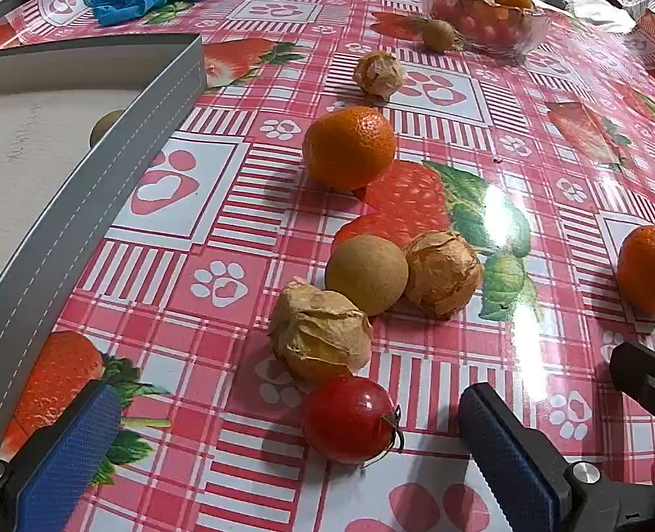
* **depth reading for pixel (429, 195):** 17.2 centimetres
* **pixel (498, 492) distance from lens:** 8.2 centimetres
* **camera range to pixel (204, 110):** 20.2 centimetres
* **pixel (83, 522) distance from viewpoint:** 8.3 centimetres
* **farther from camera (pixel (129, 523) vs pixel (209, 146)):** Pixel (209, 146)
